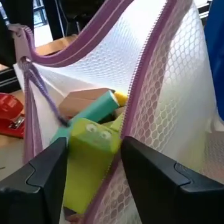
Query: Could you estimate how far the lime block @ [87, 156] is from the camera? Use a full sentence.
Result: From where the picture was taken, the lime block @ [87, 156] is about 10.3 centimetres away.
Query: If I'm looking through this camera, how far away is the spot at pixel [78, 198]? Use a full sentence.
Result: In this image, the depth of the spot at pixel [78, 198] is roughly 11.1 centimetres.
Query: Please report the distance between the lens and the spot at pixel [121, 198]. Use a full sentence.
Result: In camera coordinates, the spot at pixel [121, 198] has a depth of 9.6 centimetres.
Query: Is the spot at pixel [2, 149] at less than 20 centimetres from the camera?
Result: Nope
